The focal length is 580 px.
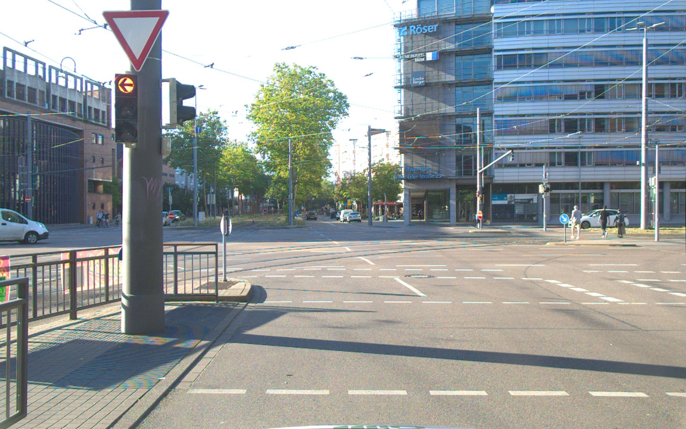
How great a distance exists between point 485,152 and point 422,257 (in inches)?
1848

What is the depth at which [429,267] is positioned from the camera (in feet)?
53.8

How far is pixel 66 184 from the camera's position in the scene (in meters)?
73.7

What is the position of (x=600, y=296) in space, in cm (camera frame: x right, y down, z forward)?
(482, 156, 1103)

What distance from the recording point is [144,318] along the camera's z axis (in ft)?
23.9

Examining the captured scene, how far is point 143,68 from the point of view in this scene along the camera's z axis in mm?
7314

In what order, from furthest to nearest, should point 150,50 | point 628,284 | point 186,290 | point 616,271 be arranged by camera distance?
point 616,271 > point 628,284 > point 186,290 > point 150,50

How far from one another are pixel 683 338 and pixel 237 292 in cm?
691

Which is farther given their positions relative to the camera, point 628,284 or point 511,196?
point 511,196

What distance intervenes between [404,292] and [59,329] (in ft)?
19.7

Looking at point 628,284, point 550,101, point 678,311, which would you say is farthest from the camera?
point 550,101

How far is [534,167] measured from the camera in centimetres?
5983

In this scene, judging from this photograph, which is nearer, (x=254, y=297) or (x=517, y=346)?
(x=517, y=346)

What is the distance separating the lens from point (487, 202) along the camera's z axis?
6519 centimetres

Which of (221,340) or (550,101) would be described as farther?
(550,101)

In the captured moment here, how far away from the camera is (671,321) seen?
27.9 feet

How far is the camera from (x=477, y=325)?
802 cm

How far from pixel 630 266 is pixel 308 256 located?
1047 centimetres

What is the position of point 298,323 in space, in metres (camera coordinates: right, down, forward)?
(-0.71, 1.52, 8.22)

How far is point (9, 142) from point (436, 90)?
47.9 meters

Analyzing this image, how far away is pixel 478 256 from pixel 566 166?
44067mm

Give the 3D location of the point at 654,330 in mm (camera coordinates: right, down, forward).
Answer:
(4161, 1547, 7858)

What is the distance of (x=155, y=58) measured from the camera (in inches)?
293
